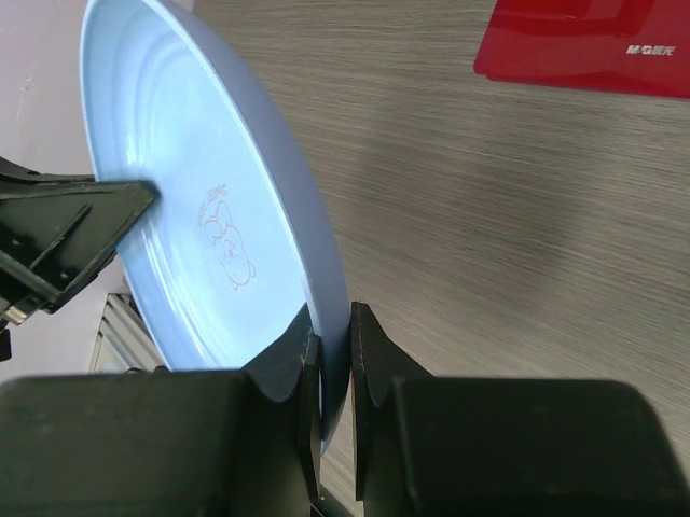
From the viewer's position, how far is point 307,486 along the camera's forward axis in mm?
86

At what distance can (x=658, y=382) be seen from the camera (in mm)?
246

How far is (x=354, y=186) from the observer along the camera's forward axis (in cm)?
40.1

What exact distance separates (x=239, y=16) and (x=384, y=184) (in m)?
0.342

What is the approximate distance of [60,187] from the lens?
228mm

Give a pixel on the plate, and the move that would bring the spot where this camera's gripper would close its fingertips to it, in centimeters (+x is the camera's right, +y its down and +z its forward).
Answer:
[205, 183], offset (-5.8, -5.0, 3.1)

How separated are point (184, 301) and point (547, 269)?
0.235 meters

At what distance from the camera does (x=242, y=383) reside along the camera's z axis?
0.130 ft

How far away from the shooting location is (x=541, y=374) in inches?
11.27

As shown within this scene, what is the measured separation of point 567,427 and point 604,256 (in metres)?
0.279

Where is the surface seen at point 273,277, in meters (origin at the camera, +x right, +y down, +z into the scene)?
(-0.028, 0.007, 0.163)

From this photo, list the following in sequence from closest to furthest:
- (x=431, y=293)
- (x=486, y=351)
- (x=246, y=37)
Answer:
(x=486, y=351), (x=431, y=293), (x=246, y=37)

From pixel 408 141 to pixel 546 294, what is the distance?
170 millimetres

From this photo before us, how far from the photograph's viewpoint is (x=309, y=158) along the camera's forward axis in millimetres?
441

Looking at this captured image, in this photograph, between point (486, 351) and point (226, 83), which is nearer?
point (226, 83)

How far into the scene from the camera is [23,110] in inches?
21.22

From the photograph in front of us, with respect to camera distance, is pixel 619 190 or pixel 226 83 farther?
pixel 619 190

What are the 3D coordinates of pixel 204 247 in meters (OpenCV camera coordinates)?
(-0.069, -0.005, 0.203)
